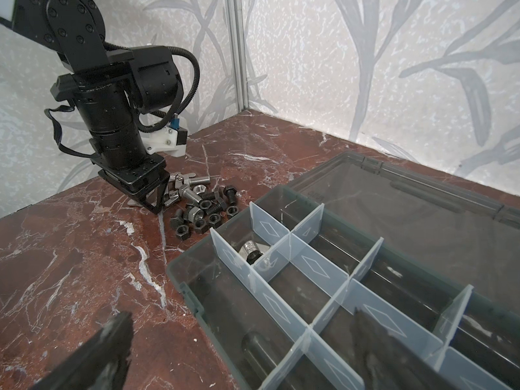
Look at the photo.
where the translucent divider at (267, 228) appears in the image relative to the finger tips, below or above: Above.
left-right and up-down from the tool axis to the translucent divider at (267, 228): Right by 41 millimeters, down by 78 millimeters.
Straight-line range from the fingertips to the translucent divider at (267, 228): 200 millimeters.
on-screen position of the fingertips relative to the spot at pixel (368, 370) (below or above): Above.
